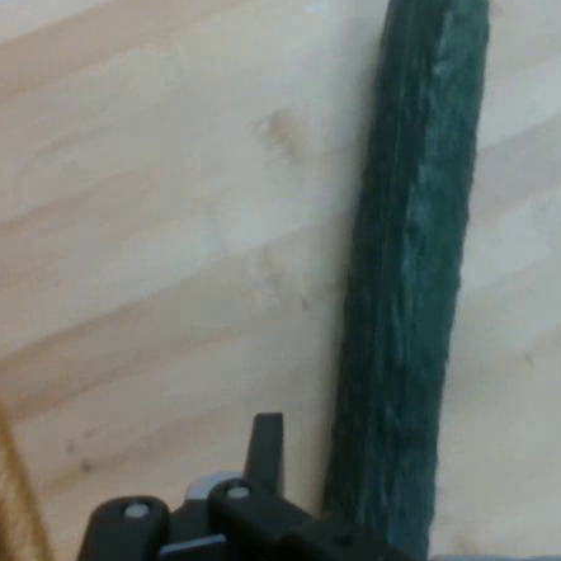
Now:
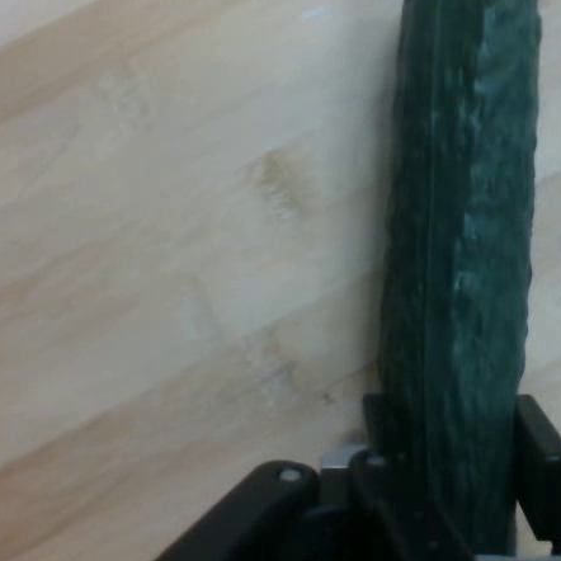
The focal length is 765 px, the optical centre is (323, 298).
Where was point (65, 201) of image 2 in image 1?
[112, 137]
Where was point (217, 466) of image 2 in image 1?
[215, 348]
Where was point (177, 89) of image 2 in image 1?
[206, 58]
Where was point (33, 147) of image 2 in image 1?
[90, 95]
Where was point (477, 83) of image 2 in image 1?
[436, 66]
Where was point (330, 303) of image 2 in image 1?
[313, 231]
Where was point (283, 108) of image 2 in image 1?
[288, 78]
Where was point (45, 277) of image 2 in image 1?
[92, 195]
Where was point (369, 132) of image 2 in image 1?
[355, 102]
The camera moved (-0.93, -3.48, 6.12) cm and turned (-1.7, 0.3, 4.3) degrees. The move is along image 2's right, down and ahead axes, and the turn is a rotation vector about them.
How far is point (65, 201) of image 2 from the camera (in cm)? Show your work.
Same point in image 1: (112, 137)
Lens distortion: small
With the camera's turn undone = (112, 137) rotated by (1.7, -0.3, -4.3) degrees = (94, 130)
Shift in y = 130 - 201 = -71 px
Pixels from centre = 130 - 298 = -168 px
Depth = (focal length × move down - pixels from centre × move ahead) / shift = (765 × (-3.48) - (-168) × 6.12) / (-71) = (-2662.2 - (-1028.16)) / (-71) = -1634.04 / (-71) = 23.0 cm
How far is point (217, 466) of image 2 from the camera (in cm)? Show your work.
Same point in image 1: (215, 348)
Lens distortion: small
With the camera's turn undone = (215, 348) rotated by (1.7, -0.3, -4.3) degrees = (214, 333)
Shift in y = 333 - 466 = -133 px
Pixels from centre = 333 - 298 = 35 px
Depth = (focal length × move down - pixels from centre × move ahead) / shift = (765 × (-3.48) - 35 × 6.12) / (-133) = (-2662.2 - 214.2) / (-133) = -2876.4 / (-133) = 21.6 cm
